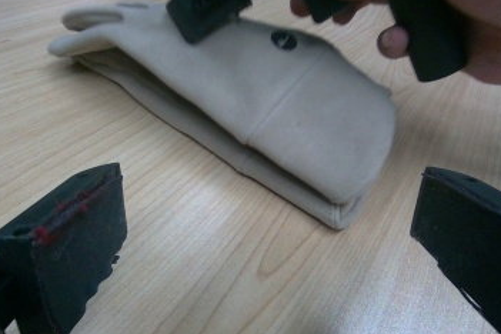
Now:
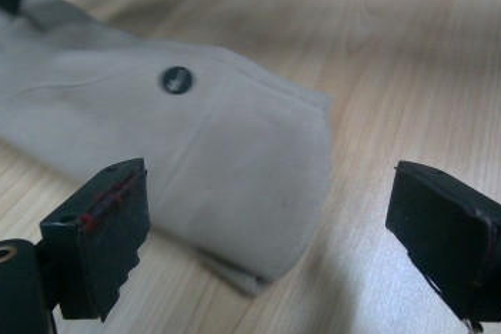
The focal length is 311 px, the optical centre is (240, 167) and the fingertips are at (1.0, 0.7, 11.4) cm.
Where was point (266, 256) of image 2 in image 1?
[339, 181]
